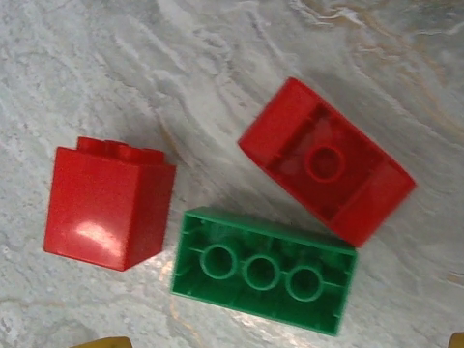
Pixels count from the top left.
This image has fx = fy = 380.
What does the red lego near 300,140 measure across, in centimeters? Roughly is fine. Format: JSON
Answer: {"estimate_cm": 3}
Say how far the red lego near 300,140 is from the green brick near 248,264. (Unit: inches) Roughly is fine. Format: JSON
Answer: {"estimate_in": 2}
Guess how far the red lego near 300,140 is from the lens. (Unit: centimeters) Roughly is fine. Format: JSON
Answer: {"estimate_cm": 13}
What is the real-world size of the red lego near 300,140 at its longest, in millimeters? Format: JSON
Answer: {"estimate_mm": 58}
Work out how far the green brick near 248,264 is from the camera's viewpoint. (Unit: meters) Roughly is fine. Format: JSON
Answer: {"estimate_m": 0.14}
